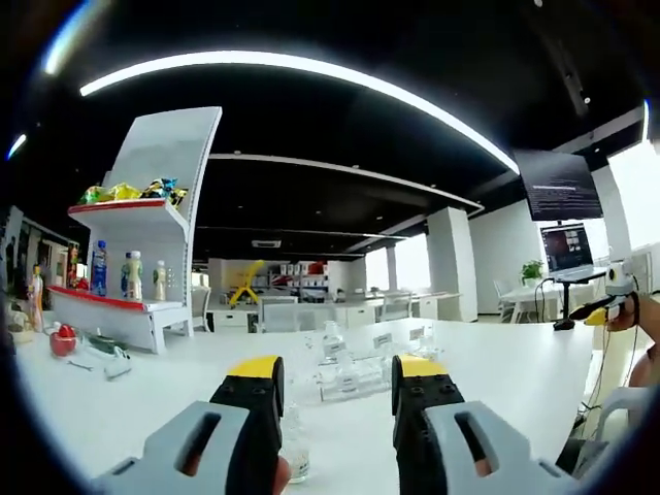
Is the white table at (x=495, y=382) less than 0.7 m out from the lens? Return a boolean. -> true
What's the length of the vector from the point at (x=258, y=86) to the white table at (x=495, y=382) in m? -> 2.66 m
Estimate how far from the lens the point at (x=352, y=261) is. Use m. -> 6.11 m
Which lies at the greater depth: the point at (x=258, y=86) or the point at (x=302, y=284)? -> the point at (x=302, y=284)
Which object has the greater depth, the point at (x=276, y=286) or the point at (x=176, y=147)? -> the point at (x=276, y=286)
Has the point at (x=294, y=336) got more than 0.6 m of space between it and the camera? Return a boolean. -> true
